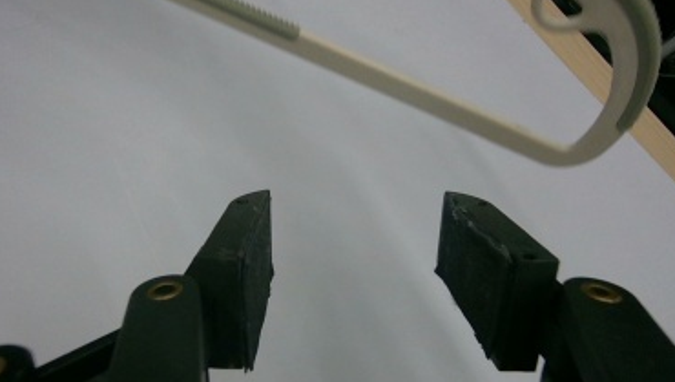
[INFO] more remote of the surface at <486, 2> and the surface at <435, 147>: surface at <486, 2>
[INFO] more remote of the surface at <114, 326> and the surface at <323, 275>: surface at <323, 275>
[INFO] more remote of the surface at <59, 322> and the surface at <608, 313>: surface at <59, 322>
